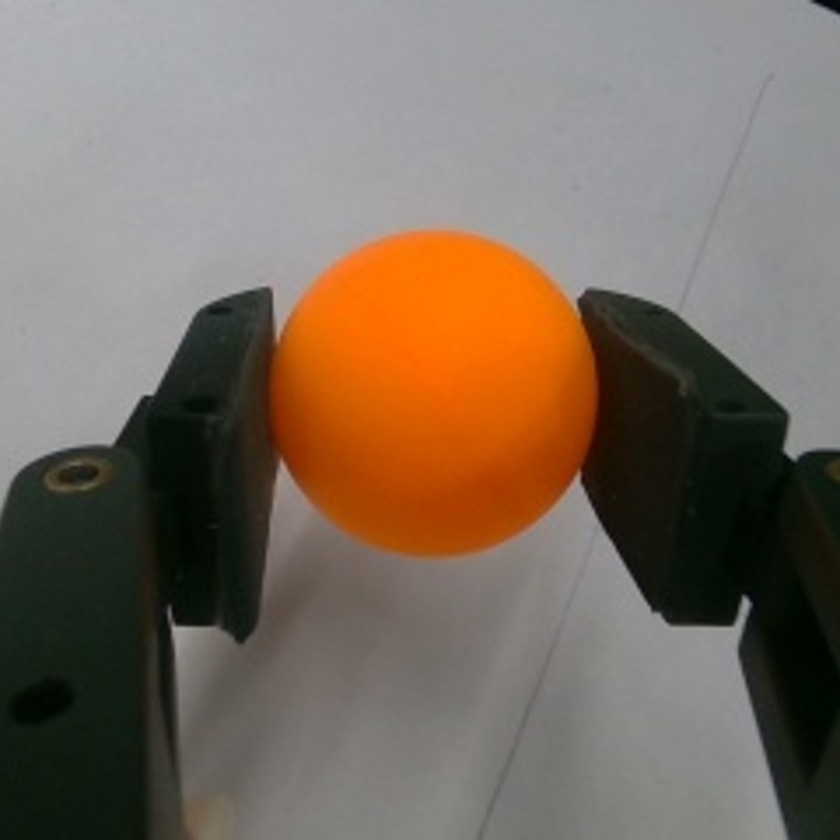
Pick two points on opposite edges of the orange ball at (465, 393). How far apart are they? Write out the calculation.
True size ≈ 3.9 cm
Edge pixels: (271, 393), (596, 393)
Apparent size = 596 - 271 = 325 px
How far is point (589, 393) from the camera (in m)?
0.088
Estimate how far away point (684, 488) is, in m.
0.077
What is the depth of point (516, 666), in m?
0.135
